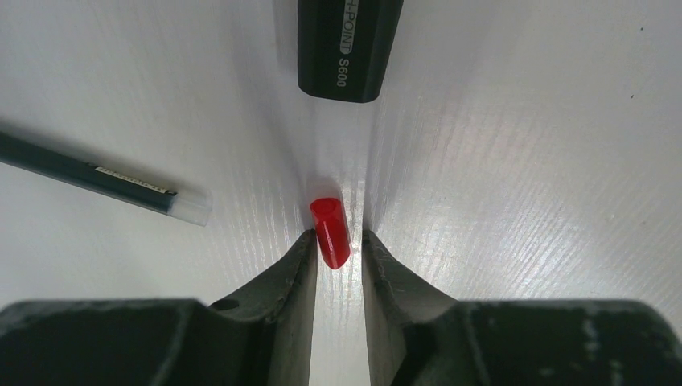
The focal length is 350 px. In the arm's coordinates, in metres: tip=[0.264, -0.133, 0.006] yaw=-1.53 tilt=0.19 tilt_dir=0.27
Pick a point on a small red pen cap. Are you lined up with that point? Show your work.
Small red pen cap: pixel (330, 233)
Spot straight below the gripper: (339, 235)
Offset right in the image ≈ -0.003 m
Offset up in the image ≈ 0.010 m
Image right, in the arm's axes = (cos(yaw), sin(yaw)) = (cos(-1.53), sin(-1.53)) = (0.041, -0.999)
Image up, in the arm's axes = (-sin(yaw), cos(yaw)) = (0.999, 0.041)
Move = offset right · image right + offset up · image up = -0.003 · (0.041, -0.999) + 0.010 · (0.999, 0.041) = (0.010, 0.003) m
Goal = tip + move = (0.264, -0.133) + (0.010, 0.003) = (0.274, -0.130) m
Distance to move = √(0.010² + 0.003²) = 0.010 m
Lined up (within 0.02 m)? 0.010 < 0.02, so yes
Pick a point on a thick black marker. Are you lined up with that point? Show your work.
Thick black marker: pixel (341, 48)
Spot straight below the gripper: (339, 235)
Offset right in the image ≈ 0.002 m
Offset up in the image ≈ 0.082 m
Image right, in the arm's axes = (cos(yaw), sin(yaw)) = (cos(-1.53), sin(-1.53)) = (0.041, -0.999)
Image up, in the arm's axes = (-sin(yaw), cos(yaw)) = (0.999, 0.041)
Move = offset right · image right + offset up · image up = 0.002 · (0.041, -0.999) + 0.082 · (0.999, 0.041) = (0.082, 0.001) m
Goal = tip + move = (0.264, -0.133) + (0.082, 0.001) = (0.346, -0.132) m
Distance to move = √(0.082² + 0.001²) = 0.082 m
Lined up (within 0.02 m)? 0.082 ≥ 0.02, so no
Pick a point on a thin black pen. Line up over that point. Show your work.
Thin black pen: pixel (96, 179)
Spot straight below the gripper: (339, 235)
Offset right in the image ≈ -0.089 m
Offset up in the image ≈ 0.033 m
Image right, in the arm's axes = (cos(yaw), sin(yaw)) = (cos(-1.53), sin(-1.53)) = (0.041, -0.999)
Image up, in the arm's axes = (-sin(yaw), cos(yaw)) = (0.999, 0.041)
Move = offset right · image right + offset up · image up = -0.089 · (0.041, -0.999) + 0.033 · (0.999, 0.041) = (0.029, 0.090) m
Goal = tip + move = (0.264, -0.133) + (0.029, 0.090) = (0.293, -0.043) m
Distance to move = √(0.029² + 0.090²) = 0.095 m
Lined up to begin with (within 0.02 m)? 0.095 ≥ 0.02, so no
